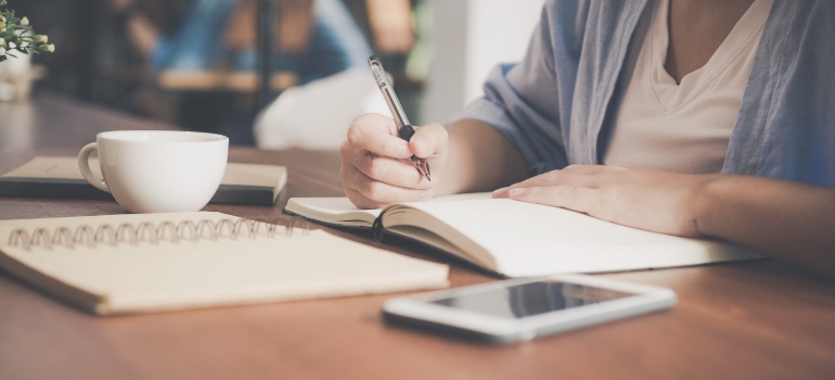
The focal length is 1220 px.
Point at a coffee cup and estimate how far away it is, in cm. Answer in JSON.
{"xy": [157, 168], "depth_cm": 80.3}
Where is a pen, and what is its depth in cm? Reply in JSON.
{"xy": [397, 111], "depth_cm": 89.4}
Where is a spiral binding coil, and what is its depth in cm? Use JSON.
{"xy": [154, 231], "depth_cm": 71.5}
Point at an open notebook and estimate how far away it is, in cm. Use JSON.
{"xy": [524, 236], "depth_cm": 71.8}
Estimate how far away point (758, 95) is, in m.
0.90
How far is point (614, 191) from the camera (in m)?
0.80
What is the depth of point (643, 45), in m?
1.07
